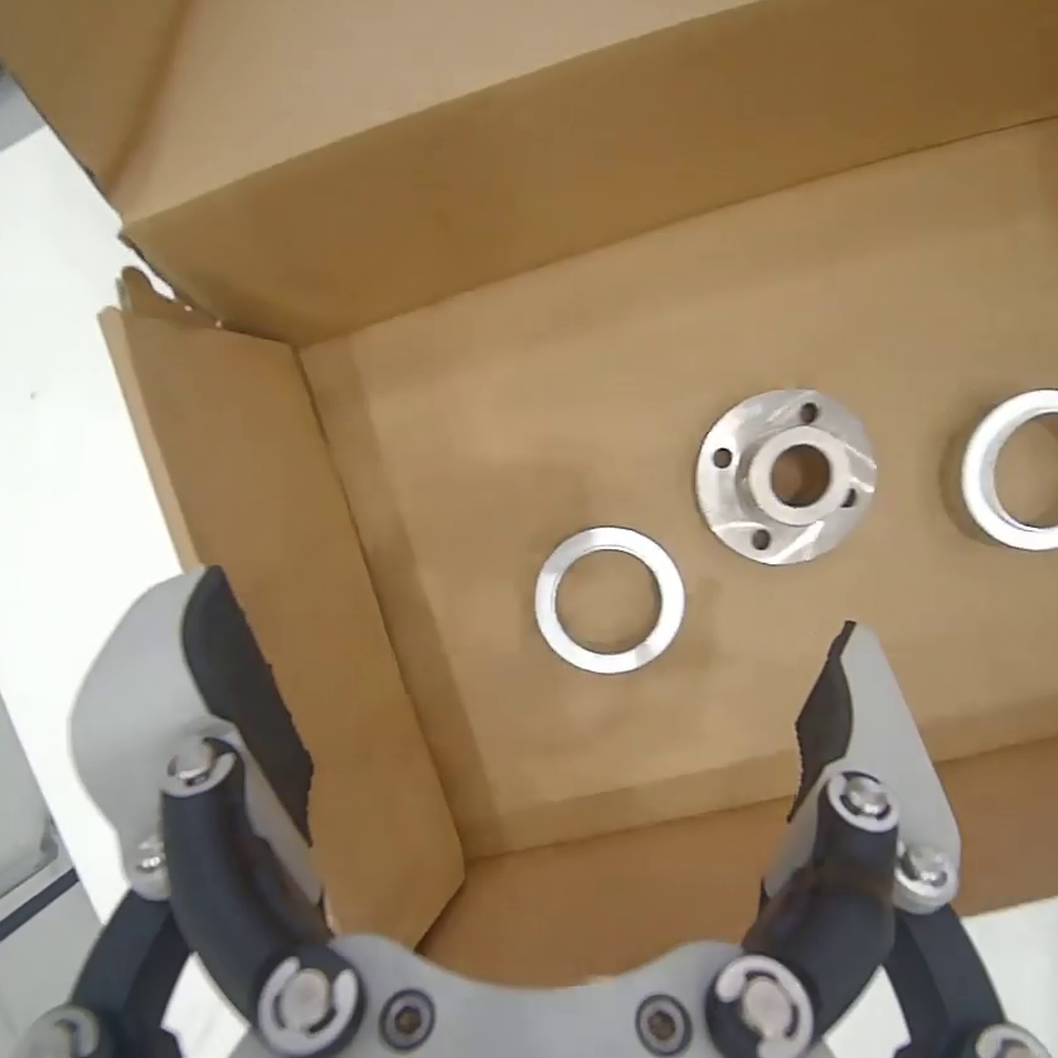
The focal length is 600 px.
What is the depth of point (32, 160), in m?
0.211
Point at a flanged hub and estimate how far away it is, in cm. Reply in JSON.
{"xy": [743, 522], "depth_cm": 19.5}
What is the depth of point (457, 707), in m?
0.223
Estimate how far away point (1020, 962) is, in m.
0.222
